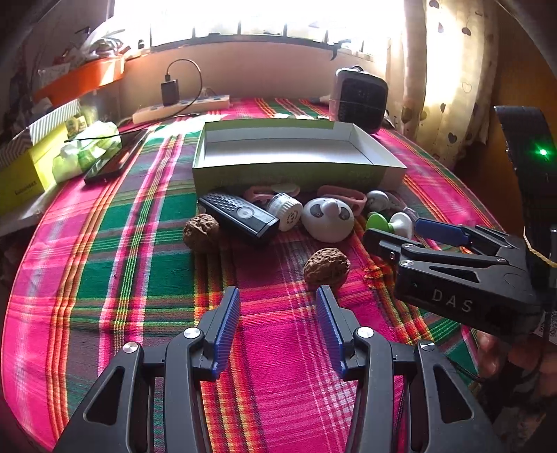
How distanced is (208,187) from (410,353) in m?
0.192

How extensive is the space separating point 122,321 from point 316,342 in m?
0.130

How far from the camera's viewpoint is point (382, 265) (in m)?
0.160

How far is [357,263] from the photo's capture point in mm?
161

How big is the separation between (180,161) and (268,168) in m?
0.142

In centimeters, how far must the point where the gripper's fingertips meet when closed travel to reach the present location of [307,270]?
2.3

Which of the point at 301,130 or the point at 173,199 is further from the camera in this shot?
the point at 301,130

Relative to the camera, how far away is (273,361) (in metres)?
0.108

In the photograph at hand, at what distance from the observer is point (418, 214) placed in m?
0.217

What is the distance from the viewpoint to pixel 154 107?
41.3 centimetres

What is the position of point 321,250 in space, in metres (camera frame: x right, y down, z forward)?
(0.029, 0.009, 0.139)

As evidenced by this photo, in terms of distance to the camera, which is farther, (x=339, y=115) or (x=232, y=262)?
(x=339, y=115)

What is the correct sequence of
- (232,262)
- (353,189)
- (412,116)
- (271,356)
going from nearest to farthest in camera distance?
(271,356)
(232,262)
(353,189)
(412,116)

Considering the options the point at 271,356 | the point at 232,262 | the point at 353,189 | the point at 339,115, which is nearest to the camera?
the point at 271,356

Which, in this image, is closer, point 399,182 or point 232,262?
point 232,262

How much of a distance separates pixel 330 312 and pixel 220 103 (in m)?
0.514

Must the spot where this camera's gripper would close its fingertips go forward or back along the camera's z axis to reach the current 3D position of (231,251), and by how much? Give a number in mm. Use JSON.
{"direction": "forward", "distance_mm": 30}

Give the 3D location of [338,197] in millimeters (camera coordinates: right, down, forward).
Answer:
(56, -36, 190)

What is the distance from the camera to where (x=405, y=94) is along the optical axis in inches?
16.60

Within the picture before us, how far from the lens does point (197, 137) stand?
30.7 cm

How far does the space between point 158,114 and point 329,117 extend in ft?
1.322

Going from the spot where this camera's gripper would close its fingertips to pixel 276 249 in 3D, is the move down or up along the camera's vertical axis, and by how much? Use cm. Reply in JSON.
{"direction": "up", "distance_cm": 2.5}

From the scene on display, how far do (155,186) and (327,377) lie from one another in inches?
9.61

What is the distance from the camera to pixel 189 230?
14.4 centimetres

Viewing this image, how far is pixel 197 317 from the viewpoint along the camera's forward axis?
12.3 centimetres

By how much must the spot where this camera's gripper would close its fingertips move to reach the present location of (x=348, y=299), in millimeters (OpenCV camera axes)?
(49, 9, 8)

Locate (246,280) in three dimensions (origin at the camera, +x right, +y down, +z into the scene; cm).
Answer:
(-2.2, 3.0, 14.5)
